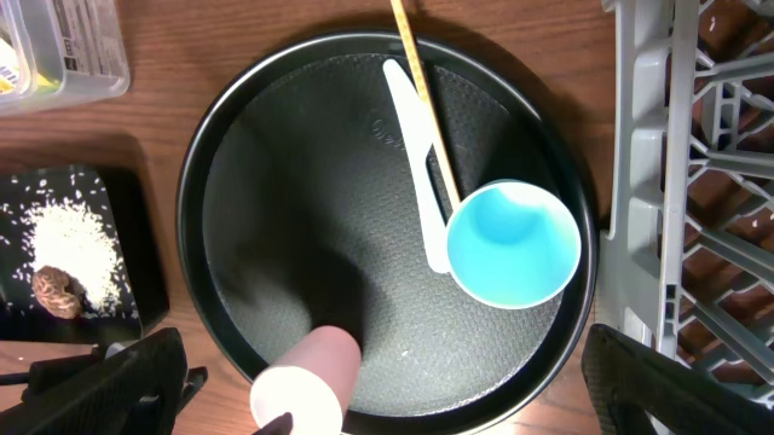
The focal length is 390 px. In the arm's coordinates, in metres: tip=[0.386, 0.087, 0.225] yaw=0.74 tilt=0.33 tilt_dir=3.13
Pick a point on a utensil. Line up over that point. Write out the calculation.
Utensil: at (409, 108)
Spot straight below the gripper: (446, 223)
Error right in the image ≈ -0.037 m
Error up in the image ≈ 0.073 m
Image right, in the arm's axes = (cos(yaw), sin(yaw)) = (cos(0.74), sin(0.74)) = (0.738, 0.674)
Image up, in the arm's axes = (-sin(yaw), cos(yaw)) = (-0.674, 0.738)
Move = error right * image right + error up * image up = -0.037 * (0.738, 0.674) + 0.073 * (-0.674, 0.738) = (-0.077, 0.029) m
Target = tip + move = (0.386, 0.087) + (-0.077, 0.029) = (0.309, 0.116) m
Distance to move = sqrt((-0.077)^2 + 0.029^2) = 0.082 m
Already lined up (within 0.02 m)? 0.082 >= 0.02, so no
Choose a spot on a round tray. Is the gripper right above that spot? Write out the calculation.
Round tray: at (299, 236)
Spot straight below the gripper: (446, 223)
Error right in the image ≈ -0.138 m
Error up in the image ≈ -0.037 m
Image right, in the arm's axes = (cos(yaw), sin(yaw)) = (cos(0.74), sin(0.74)) = (0.738, 0.674)
Image up, in the arm's axes = (-sin(yaw), cos(yaw)) = (-0.674, 0.738)
Move = error right * image right + error up * image up = -0.138 * (0.738, 0.674) + (-0.037) * (-0.674, 0.738) = (-0.077, -0.120) m
Target = tip + move = (0.386, 0.087) + (-0.077, -0.120) = (0.309, -0.033) m
Distance to move = sqrt((-0.077)^2 + (-0.120)^2) = 0.143 m
Lined up (within 0.02 m)? 0.143 >= 0.02, so no
